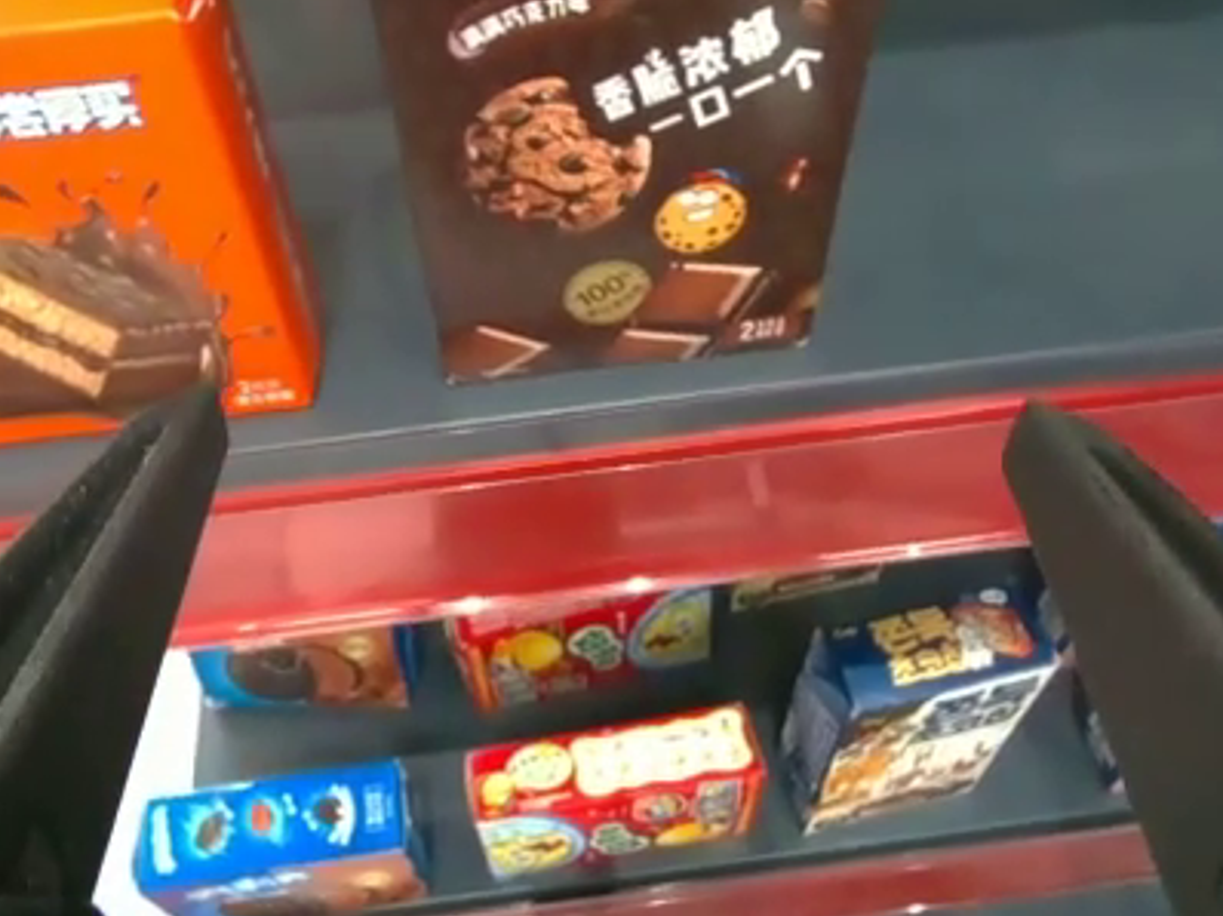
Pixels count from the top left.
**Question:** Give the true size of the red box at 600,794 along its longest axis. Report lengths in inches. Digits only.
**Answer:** 5.5

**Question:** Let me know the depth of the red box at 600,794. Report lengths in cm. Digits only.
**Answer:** 48.6

